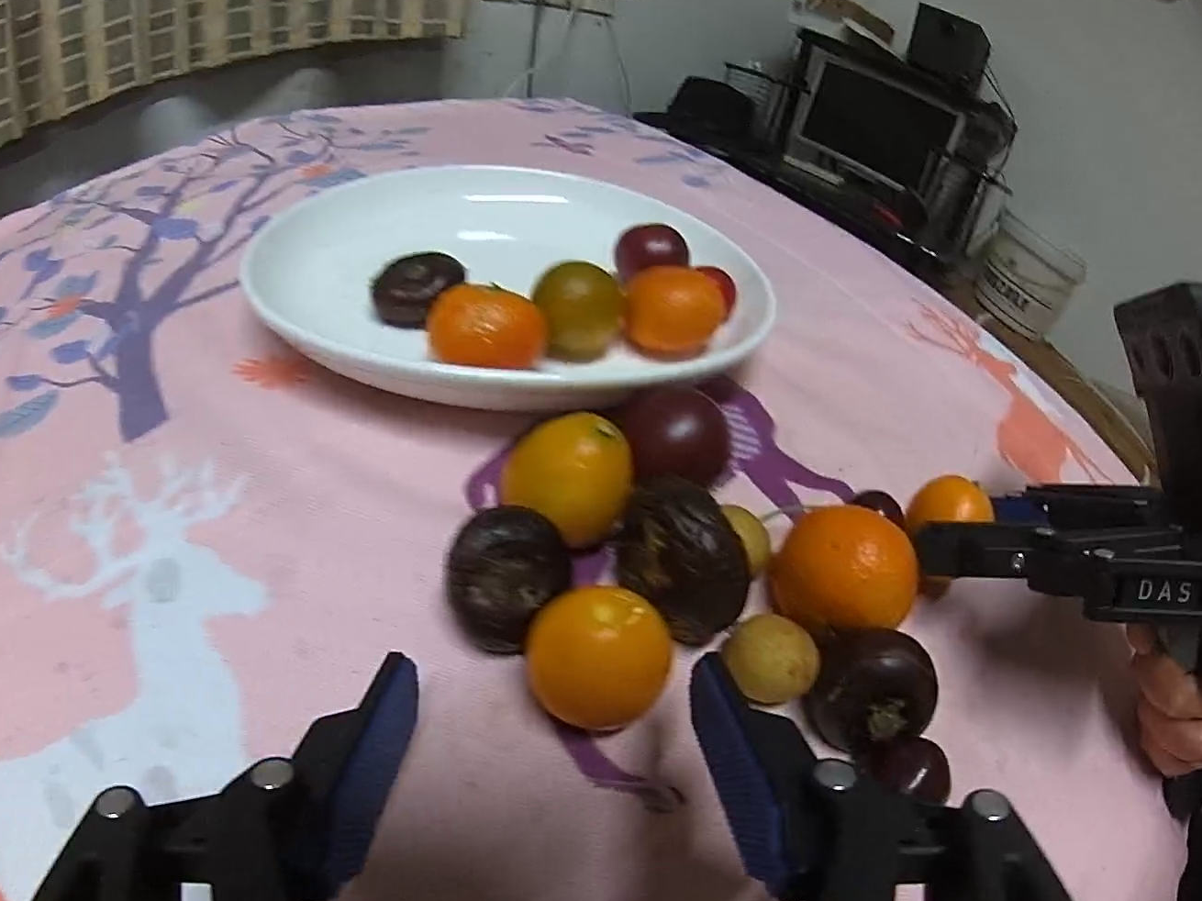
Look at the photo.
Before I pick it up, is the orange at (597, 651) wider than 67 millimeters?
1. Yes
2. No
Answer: 2. No
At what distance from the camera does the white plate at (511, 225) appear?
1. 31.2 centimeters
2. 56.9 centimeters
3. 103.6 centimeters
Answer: 1. 31.2 centimeters
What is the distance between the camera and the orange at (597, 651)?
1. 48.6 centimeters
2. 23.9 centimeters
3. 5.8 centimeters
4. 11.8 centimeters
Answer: 4. 11.8 centimeters
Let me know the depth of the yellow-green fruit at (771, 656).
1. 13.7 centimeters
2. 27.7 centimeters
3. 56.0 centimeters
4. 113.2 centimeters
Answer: 1. 13.7 centimeters
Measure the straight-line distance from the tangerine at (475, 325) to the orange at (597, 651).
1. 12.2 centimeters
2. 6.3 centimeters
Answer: 1. 12.2 centimeters
